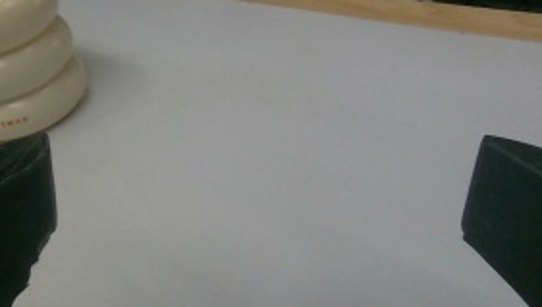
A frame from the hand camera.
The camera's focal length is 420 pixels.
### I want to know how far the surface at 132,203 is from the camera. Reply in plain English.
Relative to the camera, the surface at 132,203 sits at a depth of 23.5cm.

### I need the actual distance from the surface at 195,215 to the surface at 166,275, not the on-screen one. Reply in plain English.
Measured in 3D, the distance from the surface at 195,215 to the surface at 166,275 is 3.7cm.

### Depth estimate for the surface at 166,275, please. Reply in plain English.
The distance from the camera to the surface at 166,275 is 20.1cm.

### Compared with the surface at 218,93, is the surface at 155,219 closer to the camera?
Yes.

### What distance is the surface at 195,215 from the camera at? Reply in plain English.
The range from the camera to the surface at 195,215 is 22.8cm.

